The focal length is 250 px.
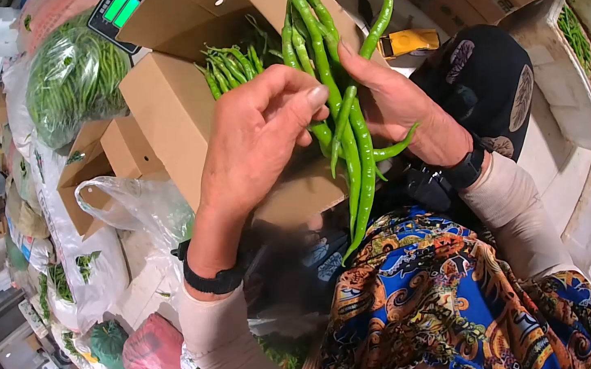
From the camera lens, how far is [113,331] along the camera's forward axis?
1166mm

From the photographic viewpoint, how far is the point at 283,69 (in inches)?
6.88

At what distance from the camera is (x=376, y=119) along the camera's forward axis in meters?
0.236

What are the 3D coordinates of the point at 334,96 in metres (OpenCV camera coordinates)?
(0.035, -0.078, 0.210)

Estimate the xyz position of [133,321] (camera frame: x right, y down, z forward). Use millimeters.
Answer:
(-1050, 893, 1194)

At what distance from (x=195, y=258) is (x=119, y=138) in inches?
20.95

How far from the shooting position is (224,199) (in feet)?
0.550

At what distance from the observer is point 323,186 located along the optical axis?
0.300 m

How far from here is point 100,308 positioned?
2.484ft

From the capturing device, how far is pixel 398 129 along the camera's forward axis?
228mm

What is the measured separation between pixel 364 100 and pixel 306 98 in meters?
0.089

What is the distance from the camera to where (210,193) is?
0.554 ft

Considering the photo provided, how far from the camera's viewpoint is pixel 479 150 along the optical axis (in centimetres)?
22.0

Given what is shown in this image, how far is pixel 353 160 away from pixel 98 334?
2041mm

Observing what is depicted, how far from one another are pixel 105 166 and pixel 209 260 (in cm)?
65.9

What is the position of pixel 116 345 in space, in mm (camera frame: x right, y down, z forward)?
(-1233, 1112, 1124)
